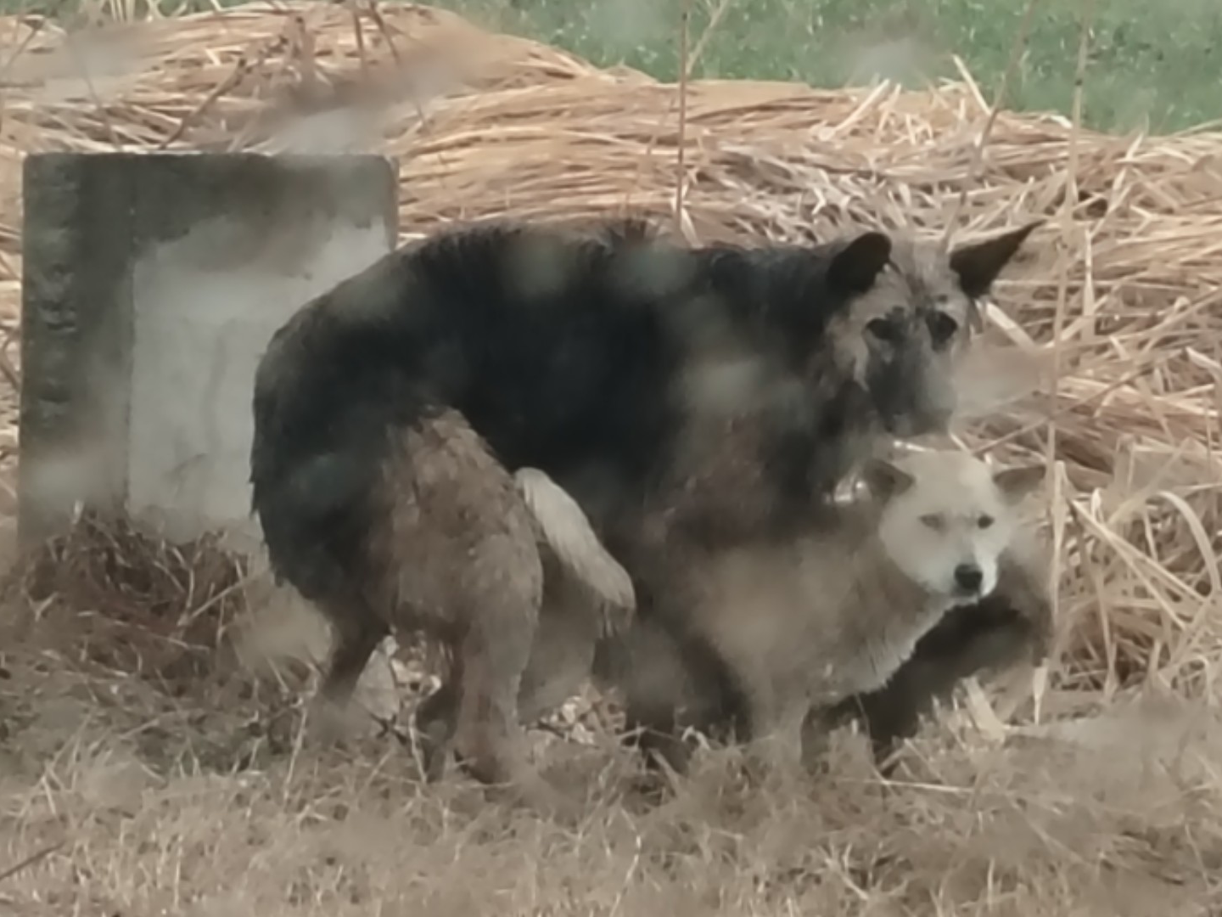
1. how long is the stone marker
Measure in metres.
0.55
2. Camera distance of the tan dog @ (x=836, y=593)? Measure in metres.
3.67
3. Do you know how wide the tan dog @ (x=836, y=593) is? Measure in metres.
0.20
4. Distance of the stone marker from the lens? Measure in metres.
3.66
